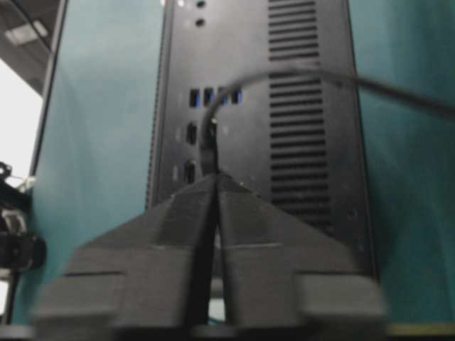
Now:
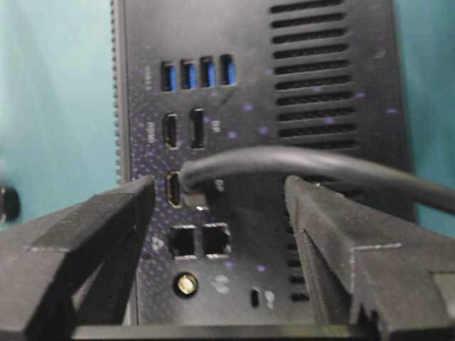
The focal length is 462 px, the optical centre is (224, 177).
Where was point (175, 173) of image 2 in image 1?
[193, 163]
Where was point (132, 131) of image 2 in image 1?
[164, 133]
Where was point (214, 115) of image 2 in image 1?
[225, 123]
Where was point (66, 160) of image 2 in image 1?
[94, 213]
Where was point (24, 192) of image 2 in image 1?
[50, 245]
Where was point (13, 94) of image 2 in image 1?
[59, 162]
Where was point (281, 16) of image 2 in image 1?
[275, 63]
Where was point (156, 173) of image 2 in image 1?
[177, 163]
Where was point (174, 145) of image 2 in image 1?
[193, 145]
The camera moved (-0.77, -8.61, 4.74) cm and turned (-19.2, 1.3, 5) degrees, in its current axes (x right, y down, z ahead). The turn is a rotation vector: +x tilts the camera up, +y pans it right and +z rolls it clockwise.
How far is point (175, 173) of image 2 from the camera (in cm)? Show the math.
Same point in image 1: (193, 163)
Lens distortion: small
Corrected for the turn = (193, 163) rotated by (19.2, -1.3, -5) degrees = (172, 4)
Shift in y = 4 − 173 = -169 px
Pixels from centre = 4 − 177 = -173 px
Depth = (focal length × move down − pixels from centre × move ahead) / shift = (462 × (-8.61) − (-173) × 4.74) / (-169) = (-3977.82 − (-820.02)) / (-169) = -3157.8 / (-169) = 18.7 cm
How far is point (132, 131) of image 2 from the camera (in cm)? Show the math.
Same point in image 1: (164, 133)
Lens distortion: small
Corrected for the turn = (164, 133) rotated by (19.2, -1.3, -5) degrees = (136, -28)
Shift in y = -28 − 131 = -159 px
Pixels from centre = -28 − 177 = -205 px
Depth = (focal length × move down − pixels from centre × move ahead) / shift = (462 × (-8.61) − (-205) × 4.74) / (-159) = (-3977.82 − (-971.7)) / (-159) = -3006.12 / (-159) = 18.9 cm
